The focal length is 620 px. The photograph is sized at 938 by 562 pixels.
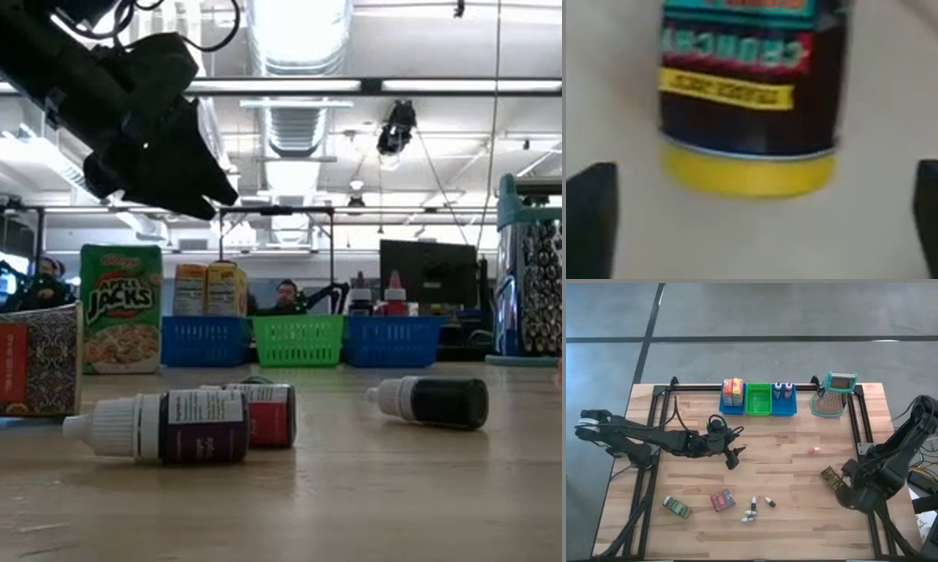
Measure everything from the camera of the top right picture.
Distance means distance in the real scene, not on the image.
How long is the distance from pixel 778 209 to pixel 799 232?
0.010m

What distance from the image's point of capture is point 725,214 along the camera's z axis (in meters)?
0.207

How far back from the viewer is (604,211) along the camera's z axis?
9.6 centimetres

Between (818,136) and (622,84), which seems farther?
(622,84)

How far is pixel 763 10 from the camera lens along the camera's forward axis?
0.148 metres

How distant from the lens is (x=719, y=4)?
0.500ft

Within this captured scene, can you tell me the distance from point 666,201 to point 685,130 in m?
0.051

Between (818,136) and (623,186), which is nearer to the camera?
(818,136)

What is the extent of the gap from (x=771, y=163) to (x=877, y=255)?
0.237ft

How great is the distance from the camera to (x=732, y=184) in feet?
0.521

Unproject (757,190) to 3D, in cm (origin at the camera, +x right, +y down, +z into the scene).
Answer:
(0.1, 1.2, 15.8)

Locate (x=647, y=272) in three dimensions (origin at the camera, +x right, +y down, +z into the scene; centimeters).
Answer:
(-3.6, 4.4, 21.2)

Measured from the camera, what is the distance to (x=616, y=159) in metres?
0.204

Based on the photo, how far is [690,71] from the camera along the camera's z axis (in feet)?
0.521

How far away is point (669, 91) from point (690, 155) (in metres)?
0.018

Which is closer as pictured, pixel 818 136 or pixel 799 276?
pixel 818 136

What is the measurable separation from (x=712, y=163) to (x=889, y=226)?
7.6 centimetres

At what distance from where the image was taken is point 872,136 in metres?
0.201

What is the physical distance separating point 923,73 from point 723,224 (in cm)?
8.1

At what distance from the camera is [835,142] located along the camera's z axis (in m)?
0.166

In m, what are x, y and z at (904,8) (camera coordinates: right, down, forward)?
(0.047, -0.041, 0.192)
